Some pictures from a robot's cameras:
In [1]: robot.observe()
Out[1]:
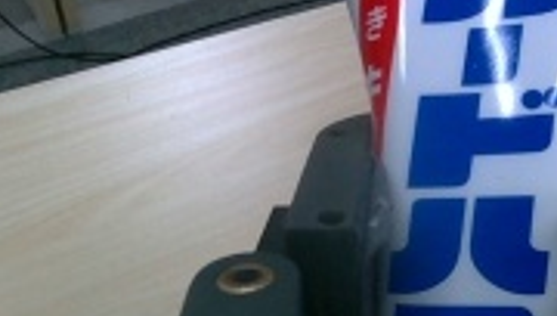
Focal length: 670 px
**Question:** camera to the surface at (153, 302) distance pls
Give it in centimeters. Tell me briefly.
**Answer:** The depth is 29.6 centimetres.

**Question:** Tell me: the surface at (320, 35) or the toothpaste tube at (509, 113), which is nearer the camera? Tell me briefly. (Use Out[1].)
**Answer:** The toothpaste tube at (509, 113) sits closer.

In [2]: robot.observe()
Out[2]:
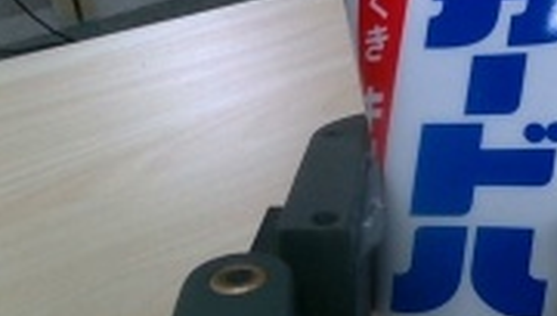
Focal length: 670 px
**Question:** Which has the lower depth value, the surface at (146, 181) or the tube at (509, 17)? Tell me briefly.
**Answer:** The tube at (509, 17), it seems.

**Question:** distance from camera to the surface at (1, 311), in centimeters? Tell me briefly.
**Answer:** I'd say 27.3 centimetres.

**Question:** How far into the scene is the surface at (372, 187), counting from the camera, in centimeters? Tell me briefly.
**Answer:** It's 8.6 centimetres away.

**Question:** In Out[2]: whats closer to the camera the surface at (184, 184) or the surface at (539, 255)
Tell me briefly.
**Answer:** The nearer one is the surface at (539, 255).

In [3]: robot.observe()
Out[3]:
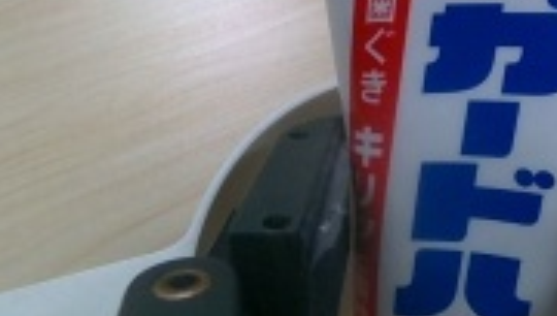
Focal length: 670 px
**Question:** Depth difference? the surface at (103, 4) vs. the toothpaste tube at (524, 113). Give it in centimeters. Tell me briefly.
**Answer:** Close to 21.8 centimetres.

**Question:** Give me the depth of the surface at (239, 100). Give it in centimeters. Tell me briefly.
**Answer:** Roughly 25.3 centimetres.

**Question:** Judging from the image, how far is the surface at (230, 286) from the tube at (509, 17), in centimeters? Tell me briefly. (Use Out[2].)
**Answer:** Straight line: 4.4 centimetres.

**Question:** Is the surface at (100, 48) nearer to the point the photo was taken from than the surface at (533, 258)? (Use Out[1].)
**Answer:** Nope

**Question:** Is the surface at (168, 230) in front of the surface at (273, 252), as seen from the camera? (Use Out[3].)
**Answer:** Nope

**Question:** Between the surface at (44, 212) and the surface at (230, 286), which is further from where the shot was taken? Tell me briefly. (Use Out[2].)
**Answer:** I think the surface at (44, 212).

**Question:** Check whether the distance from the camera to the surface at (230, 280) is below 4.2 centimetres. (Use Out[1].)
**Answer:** Nope

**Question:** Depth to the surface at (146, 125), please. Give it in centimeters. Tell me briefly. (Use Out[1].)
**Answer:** The surface at (146, 125) sits about 37.1 centimetres away.

